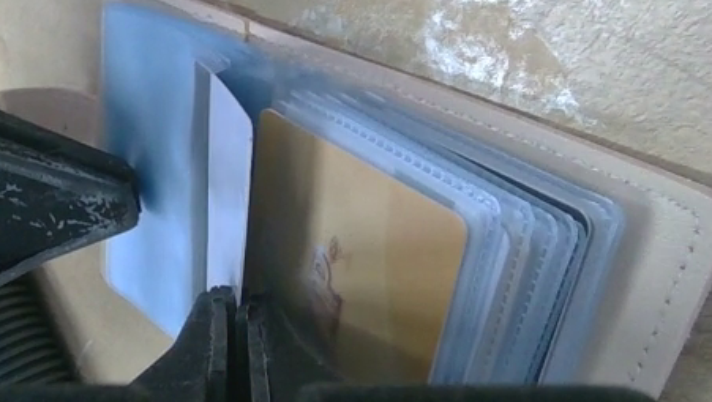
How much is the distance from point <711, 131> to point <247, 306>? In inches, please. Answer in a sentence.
The segment joining point <711, 131> and point <247, 306> has a length of 3.3 inches.
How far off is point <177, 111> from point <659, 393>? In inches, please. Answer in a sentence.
The actual distance between point <659, 393> and point <177, 111> is close to 4.7 inches.
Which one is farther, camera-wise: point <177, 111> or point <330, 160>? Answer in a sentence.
Measured from the camera, the farther of point <177, 111> and point <330, 160> is point <177, 111>.
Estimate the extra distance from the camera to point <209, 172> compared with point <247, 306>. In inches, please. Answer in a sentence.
The extra depth of point <209, 172> over point <247, 306> is 1.3 inches.
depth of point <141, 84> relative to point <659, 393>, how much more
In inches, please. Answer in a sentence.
The additional distance from the camera to point <141, 84>, beyond point <659, 393>, is 2.5 inches.
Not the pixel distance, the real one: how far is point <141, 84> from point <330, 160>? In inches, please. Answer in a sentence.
The real-world distance between point <141, 84> and point <330, 160> is approximately 3.0 inches.
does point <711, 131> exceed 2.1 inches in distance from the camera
yes
